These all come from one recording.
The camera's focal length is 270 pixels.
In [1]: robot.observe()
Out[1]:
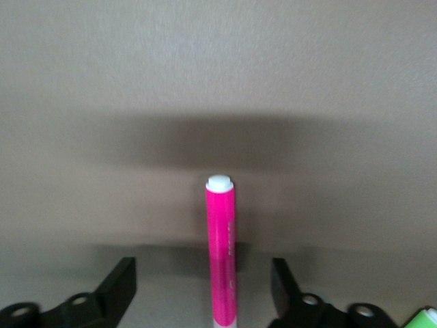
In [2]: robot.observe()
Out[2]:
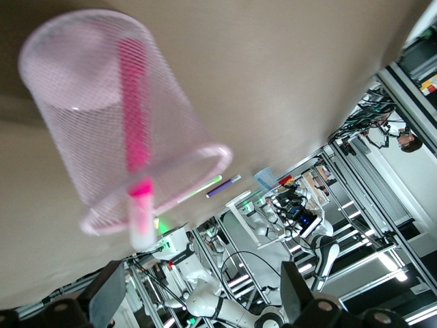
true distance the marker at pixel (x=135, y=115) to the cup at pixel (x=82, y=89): 3.7 cm
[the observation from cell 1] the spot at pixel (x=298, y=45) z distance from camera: 13.0 cm
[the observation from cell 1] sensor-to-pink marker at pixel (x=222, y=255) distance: 15.4 cm
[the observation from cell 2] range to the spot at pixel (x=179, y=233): 134.3 cm
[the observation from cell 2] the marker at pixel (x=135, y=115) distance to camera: 13.7 cm
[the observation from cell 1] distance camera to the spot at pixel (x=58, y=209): 15.6 cm
